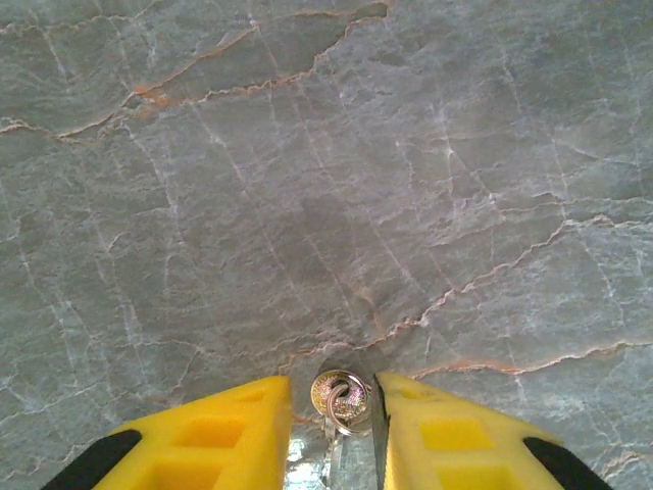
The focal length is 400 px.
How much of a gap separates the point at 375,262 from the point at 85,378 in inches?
3.44

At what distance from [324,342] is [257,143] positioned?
0.058 m

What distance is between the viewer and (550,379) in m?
0.112

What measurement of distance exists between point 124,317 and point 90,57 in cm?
7.3

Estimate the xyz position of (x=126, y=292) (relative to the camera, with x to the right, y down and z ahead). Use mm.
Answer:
(-54, 13, 111)

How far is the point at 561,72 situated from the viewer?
0.364 feet

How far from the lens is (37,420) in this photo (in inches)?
4.39

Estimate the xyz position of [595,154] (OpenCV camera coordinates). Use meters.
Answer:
(0.077, -0.026, 0.111)

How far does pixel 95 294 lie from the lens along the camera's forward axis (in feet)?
0.364

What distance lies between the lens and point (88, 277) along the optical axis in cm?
11.1

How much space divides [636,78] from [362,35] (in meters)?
0.077

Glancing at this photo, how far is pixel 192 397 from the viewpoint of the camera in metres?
0.112

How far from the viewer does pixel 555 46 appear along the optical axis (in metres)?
0.111

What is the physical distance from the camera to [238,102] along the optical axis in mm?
110

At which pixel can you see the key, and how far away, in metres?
(343, 398), 0.111 metres
